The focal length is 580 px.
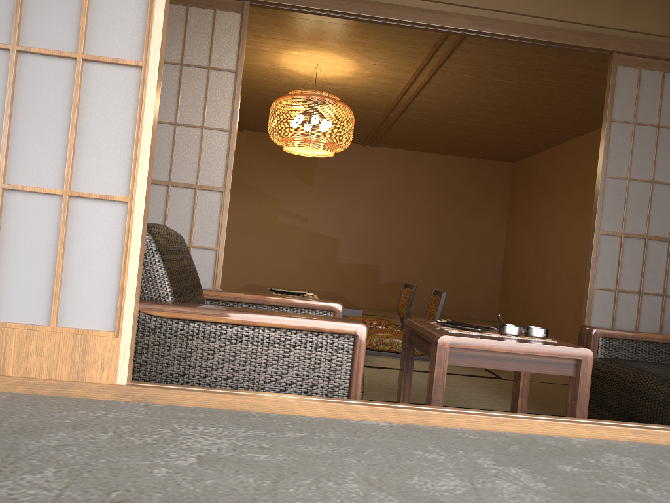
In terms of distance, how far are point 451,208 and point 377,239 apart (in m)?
1.26

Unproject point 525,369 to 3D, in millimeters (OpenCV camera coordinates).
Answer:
(644, 361, 1966)

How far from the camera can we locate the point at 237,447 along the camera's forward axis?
1.00 meters

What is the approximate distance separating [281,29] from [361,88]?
1.53m

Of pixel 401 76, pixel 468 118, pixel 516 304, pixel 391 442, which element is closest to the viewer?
pixel 391 442

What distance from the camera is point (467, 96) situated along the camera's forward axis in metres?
5.92

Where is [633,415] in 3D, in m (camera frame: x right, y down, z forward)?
(1.13, 0.58, 2.21)

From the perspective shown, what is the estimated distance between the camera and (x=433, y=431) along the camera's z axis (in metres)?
1.22

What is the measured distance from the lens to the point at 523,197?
855 cm

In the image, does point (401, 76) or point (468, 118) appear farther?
point (468, 118)

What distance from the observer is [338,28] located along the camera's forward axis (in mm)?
4516

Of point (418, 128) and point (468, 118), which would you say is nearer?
point (468, 118)

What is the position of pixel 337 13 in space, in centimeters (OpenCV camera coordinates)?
(1, -125, 290)

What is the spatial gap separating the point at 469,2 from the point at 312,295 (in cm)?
300

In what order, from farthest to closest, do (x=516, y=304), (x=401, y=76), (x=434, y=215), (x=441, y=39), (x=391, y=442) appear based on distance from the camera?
(x=434, y=215) → (x=516, y=304) → (x=401, y=76) → (x=441, y=39) → (x=391, y=442)

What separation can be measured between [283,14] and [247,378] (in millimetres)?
3426

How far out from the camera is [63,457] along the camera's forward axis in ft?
2.87

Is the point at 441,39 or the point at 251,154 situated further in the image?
the point at 251,154

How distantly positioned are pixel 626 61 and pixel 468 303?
628 cm

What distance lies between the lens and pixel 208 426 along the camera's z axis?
1.10 metres

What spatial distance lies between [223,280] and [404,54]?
488 cm

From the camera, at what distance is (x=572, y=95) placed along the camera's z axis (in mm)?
5550

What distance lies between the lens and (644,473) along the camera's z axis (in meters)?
1.08
